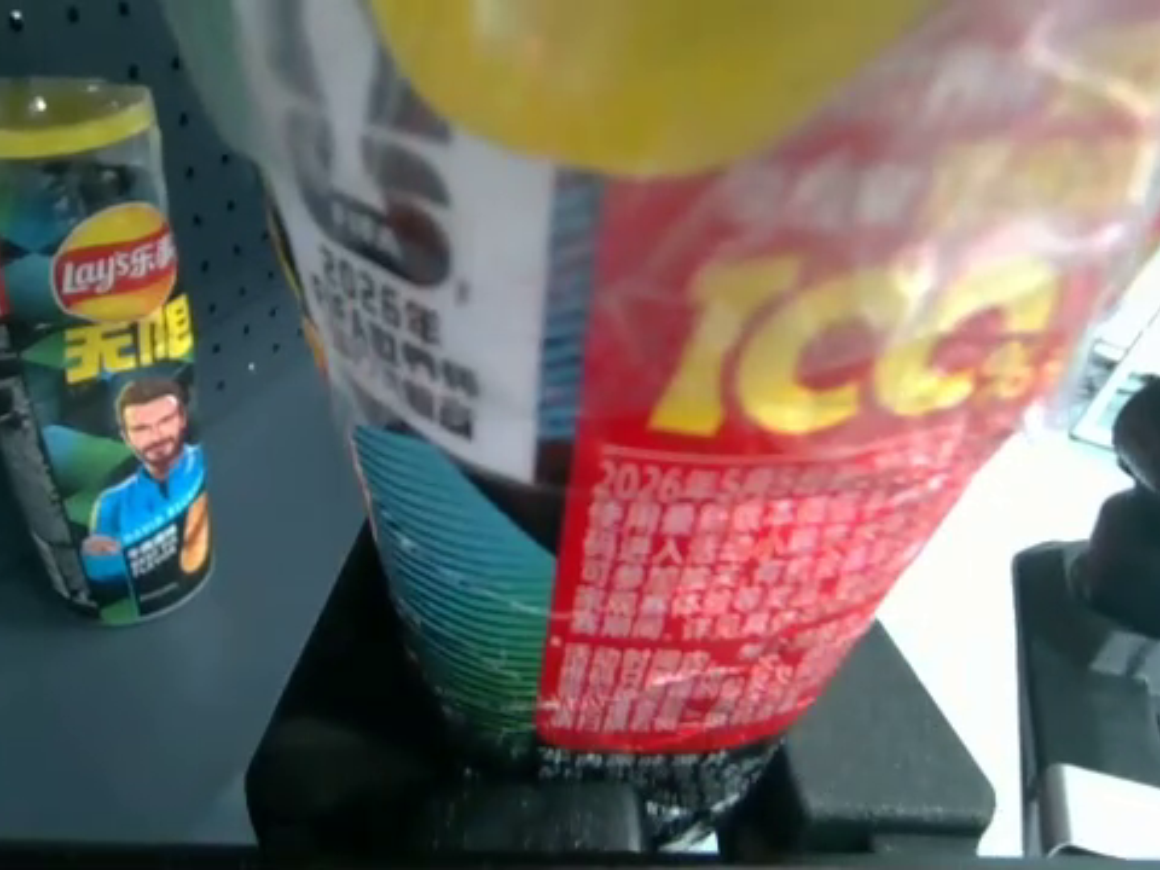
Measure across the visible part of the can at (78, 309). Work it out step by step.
True size ≈ 20.2 cm
Edges: (12, 79), (164, 609)
Apparent size = √((164 − 12)² + (609 − 79)²) = 551 px
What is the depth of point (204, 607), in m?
0.352
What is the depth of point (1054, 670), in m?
0.492
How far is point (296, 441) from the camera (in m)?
0.466
